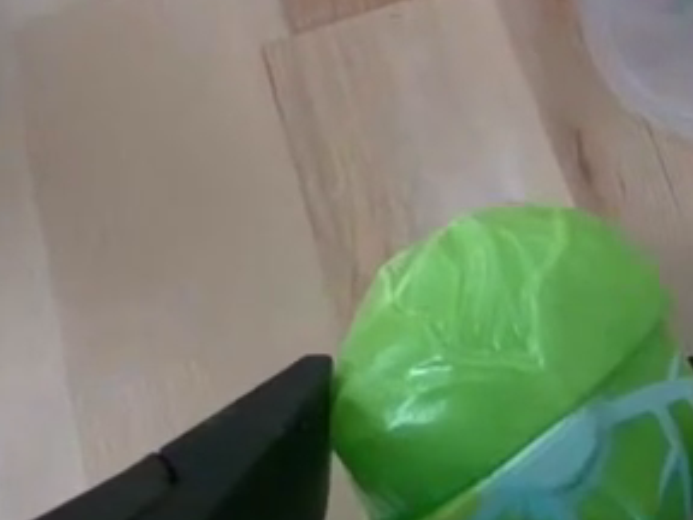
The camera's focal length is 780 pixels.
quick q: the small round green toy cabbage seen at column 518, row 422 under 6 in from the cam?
Yes
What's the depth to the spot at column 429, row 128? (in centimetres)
Around 13.0 cm
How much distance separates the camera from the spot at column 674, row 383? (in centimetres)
Around 8.7 cm
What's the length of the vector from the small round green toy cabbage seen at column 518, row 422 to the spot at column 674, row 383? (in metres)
Around 0.021 m
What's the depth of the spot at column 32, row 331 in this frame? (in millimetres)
Around 135 mm
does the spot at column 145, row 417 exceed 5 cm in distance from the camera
Yes
